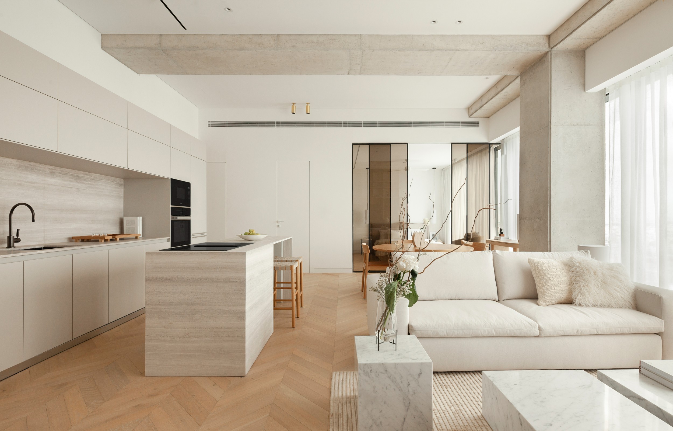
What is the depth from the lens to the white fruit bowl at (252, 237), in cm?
346.9
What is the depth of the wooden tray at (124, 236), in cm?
372.7
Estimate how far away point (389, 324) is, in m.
1.818
